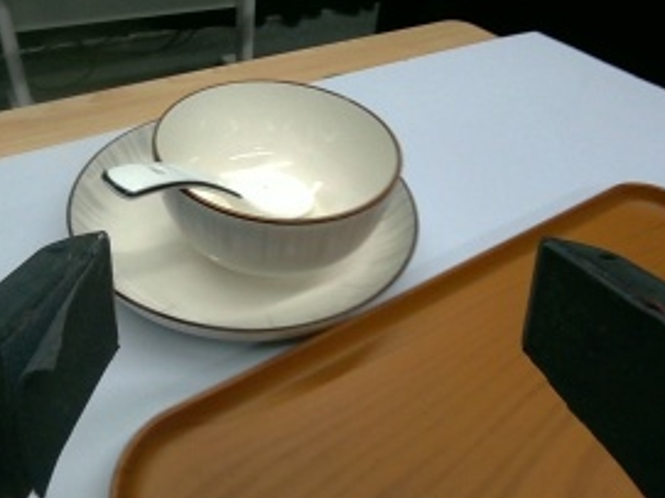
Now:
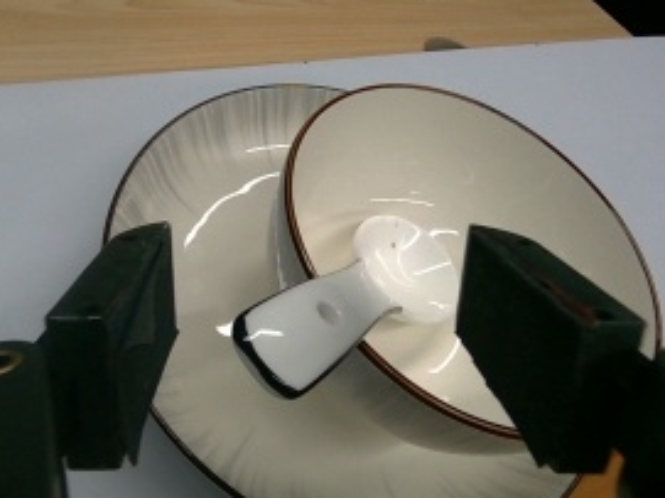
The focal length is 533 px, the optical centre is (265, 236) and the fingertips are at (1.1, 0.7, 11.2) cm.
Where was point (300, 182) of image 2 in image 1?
[167, 156]
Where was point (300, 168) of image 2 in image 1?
[165, 147]
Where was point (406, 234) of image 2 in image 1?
[264, 175]
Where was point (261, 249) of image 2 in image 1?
[168, 219]
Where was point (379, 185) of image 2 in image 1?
[230, 148]
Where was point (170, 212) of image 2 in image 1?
[104, 222]
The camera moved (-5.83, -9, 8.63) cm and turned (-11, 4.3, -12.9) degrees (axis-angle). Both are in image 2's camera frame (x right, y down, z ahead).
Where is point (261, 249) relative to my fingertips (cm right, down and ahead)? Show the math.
Match in image 1: (168, 219)
Lens distortion: small
With the camera's turn undone = (168, 219) rotated by (11, -4.3, 12.9) degrees = (141, 87)
Disparity in y = 87 - 249 = -162 px
Pixels from centre = 87 - 236 = -149 px
Depth = (focal length * move down - pixels from centre * move ahead) / disparity = (533 * (-9) - (-149) * 8.63) / (-162) = (-4797 - (-1285.87)) / (-162) = -3511.13 / (-162) = 21.7 cm
Right of the camera = (x - centre x) * depth / focal length = (261 - 265) * 21.7 / 533 = -0.2 cm
Down from the camera = (y - centre y) * depth / focal length = (249 - 236) * 21.7 / 533 = 0.5 cm
From the fingertips = (right, down, depth) - fingertips = (-0.2, 0.5, 21.7) - (1.1, 0.7, 11.2) = (-1.3, -0.2, 10.5) cm
Would the fingertips close on that exact spot? no
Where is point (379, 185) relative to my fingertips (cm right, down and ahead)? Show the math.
Match in image 1: (230, 148)
Lens distortion: small
With the camera's turn undone = (230, 148) rotated by (11, -4.3, 12.9) degrees = (221, 27)
Disparity in x = 221 - 379 = -158 px
Pixels from centre = 221 - 265 = -44 px
Depth = (focal length * move right - pixels from centre * move ahead) / disparity = (533 * (-5.83) - (-44) * 8.63) / (-158) = (-3107.39 - (-379.72)) / (-158) = -2727.67 / (-158) = 17.3 cm
Right of the camera = (x - centre x) * depth / focal length = (379 - 265) * 17.3 / 533 = 3.7 cm
Down from the camera = (y - centre y) * depth / focal length = (185 - 236) * 17.3 / 533 = -1.7 cm
From the fingertips = (right, down, depth) - fingertips = (3.7, -1.7, 17.3) - (1.1, 0.7, 11.2) = (2.6, -2.4, 6.1) cm
Would the fingertips close on that exact spot? no
